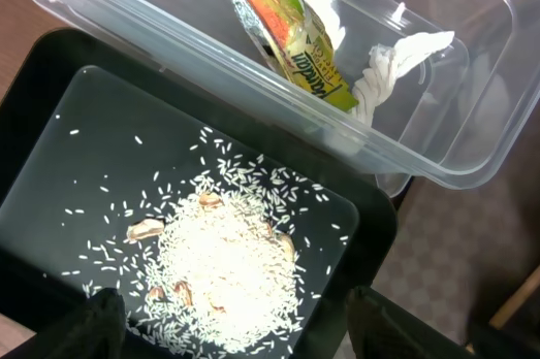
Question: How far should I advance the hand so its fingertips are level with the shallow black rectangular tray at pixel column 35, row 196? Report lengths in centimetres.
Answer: Roughly 15.5 cm ahead of the tips.

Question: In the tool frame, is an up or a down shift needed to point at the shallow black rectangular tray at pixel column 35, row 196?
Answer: It's down.

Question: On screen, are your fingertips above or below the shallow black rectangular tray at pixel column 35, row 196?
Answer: The fingertips appear below the shallow black rectangular tray at pixel column 35, row 196 in the picture.

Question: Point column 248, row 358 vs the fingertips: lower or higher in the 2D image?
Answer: In the 2D image, point column 248, row 358 appears lower than the fingertips.

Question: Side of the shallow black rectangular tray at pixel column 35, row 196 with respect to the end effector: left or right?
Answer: Confirmed: left.

